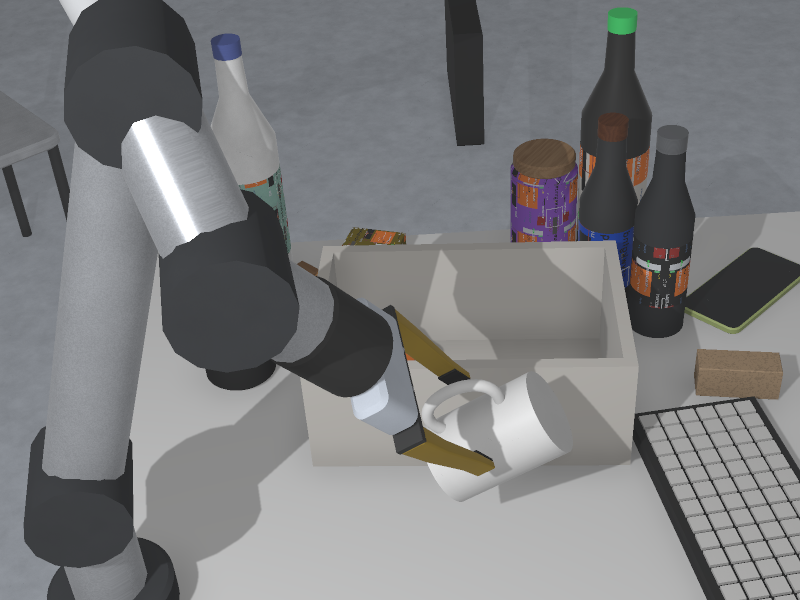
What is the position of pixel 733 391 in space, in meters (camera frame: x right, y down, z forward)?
(0.331, 0.091, 1.120)

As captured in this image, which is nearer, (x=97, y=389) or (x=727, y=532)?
(x=97, y=389)

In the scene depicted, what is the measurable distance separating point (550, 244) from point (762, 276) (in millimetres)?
285

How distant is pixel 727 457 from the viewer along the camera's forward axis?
1.03 meters

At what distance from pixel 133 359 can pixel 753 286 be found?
2.458ft

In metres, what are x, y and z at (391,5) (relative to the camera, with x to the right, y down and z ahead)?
(-0.034, -1.170, 4.483)

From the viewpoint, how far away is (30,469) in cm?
86.6

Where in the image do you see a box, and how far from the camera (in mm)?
(738, 374), 1106 mm

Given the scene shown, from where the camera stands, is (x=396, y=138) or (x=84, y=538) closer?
(x=84, y=538)

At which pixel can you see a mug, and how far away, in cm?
(499,430), 90.6 cm

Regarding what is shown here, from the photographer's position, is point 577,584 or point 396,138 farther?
point 396,138

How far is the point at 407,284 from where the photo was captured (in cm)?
117.9

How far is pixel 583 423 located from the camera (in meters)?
1.03

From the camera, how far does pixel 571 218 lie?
128.9cm

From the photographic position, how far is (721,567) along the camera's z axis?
93.4 centimetres

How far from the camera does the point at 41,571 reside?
222.6 cm

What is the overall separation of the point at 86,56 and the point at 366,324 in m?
0.25

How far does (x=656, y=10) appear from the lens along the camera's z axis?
4.29 meters

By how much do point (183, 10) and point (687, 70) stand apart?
202.7cm
